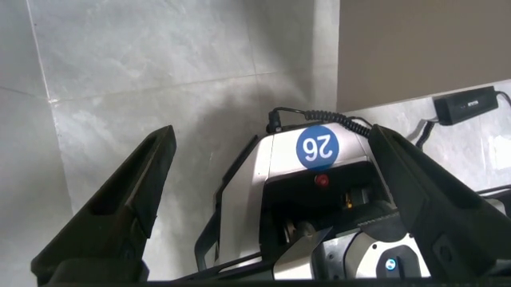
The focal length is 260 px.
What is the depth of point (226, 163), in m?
0.786
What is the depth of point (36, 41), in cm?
65.9
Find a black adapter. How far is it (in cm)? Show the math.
Pixel: (460, 106)
Opposite edges: (435, 113), (495, 99)
Apparent size = sqrt((495 - 435)^2 + (113 - 99)^2) = 62 px
Physical size: about 21.5 cm
Depth = focal length * physical size / apparent size = 260 * 21.5 / 62 = 90.2 cm
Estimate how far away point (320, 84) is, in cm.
84.0
